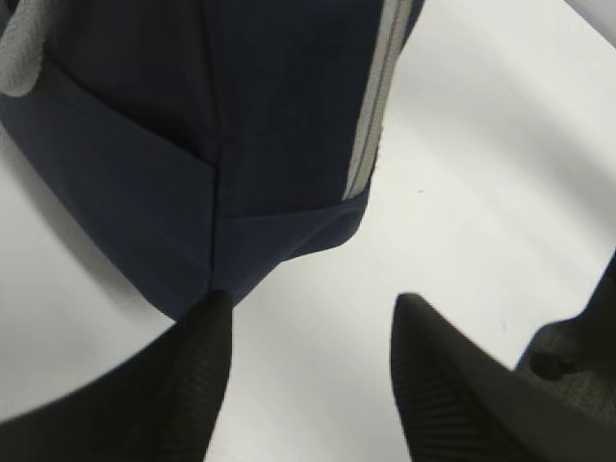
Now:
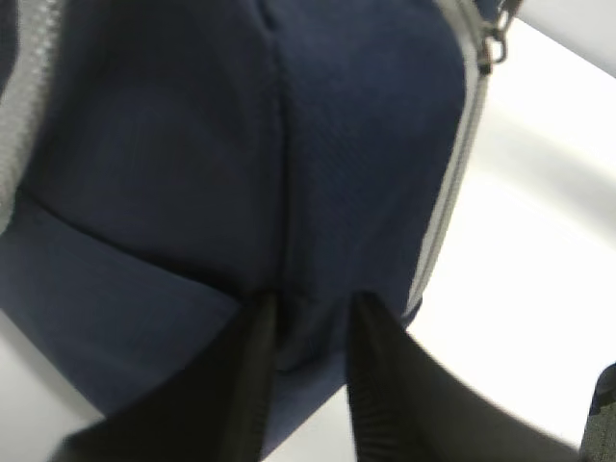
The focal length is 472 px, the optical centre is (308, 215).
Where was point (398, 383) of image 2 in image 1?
on the gripper
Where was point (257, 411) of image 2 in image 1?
on the gripper
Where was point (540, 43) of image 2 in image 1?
[574, 24]
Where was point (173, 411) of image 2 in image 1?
on the gripper
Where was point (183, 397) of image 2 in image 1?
on the gripper
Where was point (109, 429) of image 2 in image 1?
on the gripper
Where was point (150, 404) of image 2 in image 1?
on the gripper
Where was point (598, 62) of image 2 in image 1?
out of view
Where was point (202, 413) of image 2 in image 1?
on the gripper
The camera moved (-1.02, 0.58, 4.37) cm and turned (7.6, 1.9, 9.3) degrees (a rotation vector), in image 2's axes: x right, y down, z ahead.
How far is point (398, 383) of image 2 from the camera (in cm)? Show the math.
Match in image 1: it moves with the camera, so can't triangulate
Estimated depth: about 7.7 cm
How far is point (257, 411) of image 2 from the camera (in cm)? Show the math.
Match in image 1: it moves with the camera, so can't triangulate
Estimated depth: about 8.9 cm
